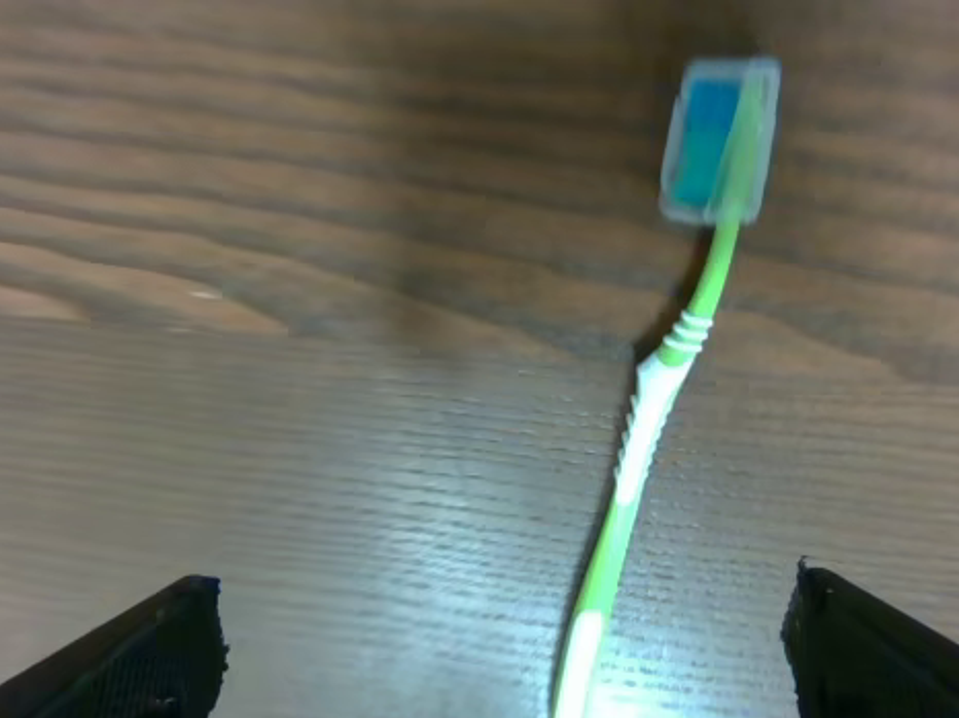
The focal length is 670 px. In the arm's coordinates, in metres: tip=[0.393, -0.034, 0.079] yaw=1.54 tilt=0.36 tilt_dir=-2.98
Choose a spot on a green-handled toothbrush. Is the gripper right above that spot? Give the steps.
Green-handled toothbrush: at (721, 134)
Going straight down, the gripper lands at: (509, 462)
Error right in the picture ≈ 0.048 m
Error up in the picture ≈ 0.084 m
Picture right, in the arm's axes = (cos(yaw), sin(yaw)) = (cos(1.54), sin(1.54)) = (0.031, 1.000)
Picture up, in the arm's axes = (-sin(yaw), cos(yaw)) = (-1.000, 0.031)
Move = error right × picture right + error up × picture up = 0.048 × (0.031, 1.000) + 0.084 × (-1.000, 0.031) = (-0.083, 0.051) m
Target = tip + move = (0.393, -0.034) + (-0.083, 0.051) = (0.310, 0.017) m
Length of the move = √((-0.083)² + 0.051²) = 0.097 m
Lined up (within 0.02 m)? 0.097 ≥ 0.02, so no
